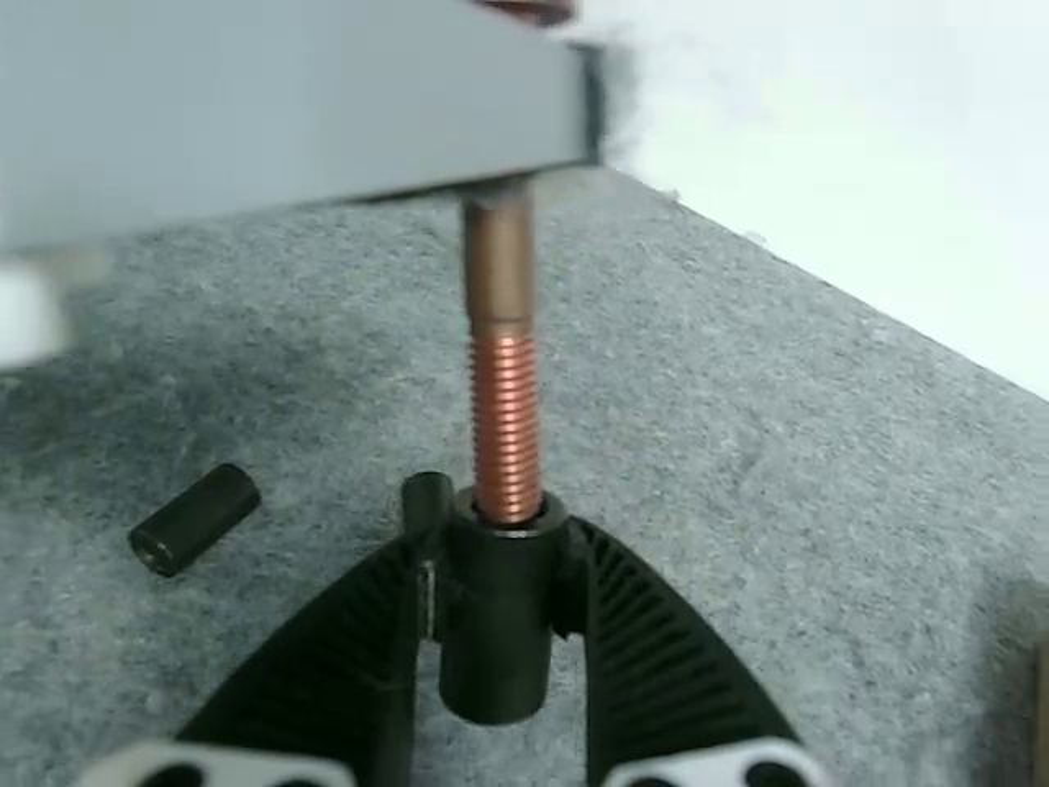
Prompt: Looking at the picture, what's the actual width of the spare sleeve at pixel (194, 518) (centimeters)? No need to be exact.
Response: approx. 2 centimeters

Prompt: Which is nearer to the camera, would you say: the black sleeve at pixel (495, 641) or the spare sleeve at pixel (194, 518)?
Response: the black sleeve

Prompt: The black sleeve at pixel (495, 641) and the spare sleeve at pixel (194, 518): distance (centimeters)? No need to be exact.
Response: approx. 14 centimeters

